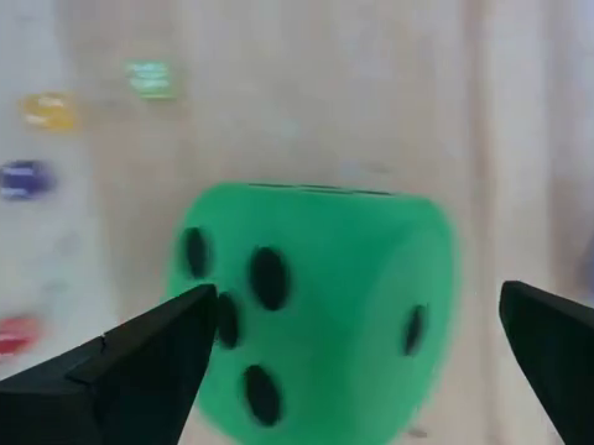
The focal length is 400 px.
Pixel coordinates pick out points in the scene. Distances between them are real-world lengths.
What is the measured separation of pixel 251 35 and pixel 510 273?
17.6 cm

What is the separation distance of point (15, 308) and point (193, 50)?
0.133 metres

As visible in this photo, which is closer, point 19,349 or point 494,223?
point 19,349

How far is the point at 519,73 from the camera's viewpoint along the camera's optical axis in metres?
0.194

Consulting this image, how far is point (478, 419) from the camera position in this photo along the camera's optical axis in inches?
8.52

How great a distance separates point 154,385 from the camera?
0.077 m

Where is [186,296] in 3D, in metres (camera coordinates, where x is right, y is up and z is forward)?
(-0.027, -0.018, 0.099)

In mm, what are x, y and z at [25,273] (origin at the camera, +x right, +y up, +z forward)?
(-113, -22, 173)

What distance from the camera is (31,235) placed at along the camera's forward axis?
17.2 cm

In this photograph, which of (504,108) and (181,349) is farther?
(504,108)

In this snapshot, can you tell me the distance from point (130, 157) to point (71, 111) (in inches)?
1.12

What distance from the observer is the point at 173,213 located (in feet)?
0.589

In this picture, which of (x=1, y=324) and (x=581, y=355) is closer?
(x=581, y=355)

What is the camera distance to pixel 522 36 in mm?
192

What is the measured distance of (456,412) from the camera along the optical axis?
21.4 cm

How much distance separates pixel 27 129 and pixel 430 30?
0.180m

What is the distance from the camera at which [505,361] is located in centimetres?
21.4
